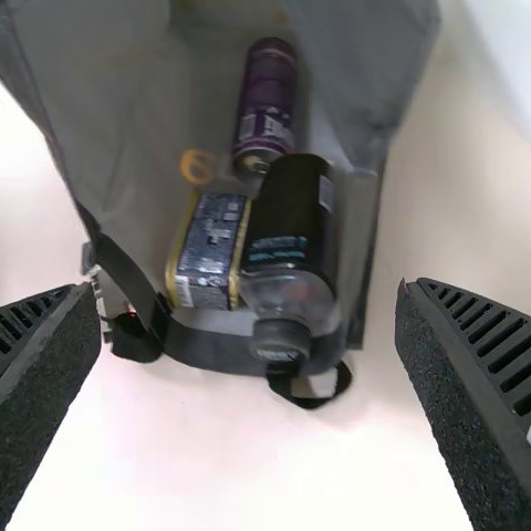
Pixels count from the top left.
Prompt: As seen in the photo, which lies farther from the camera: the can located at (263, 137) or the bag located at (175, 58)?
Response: The bag.

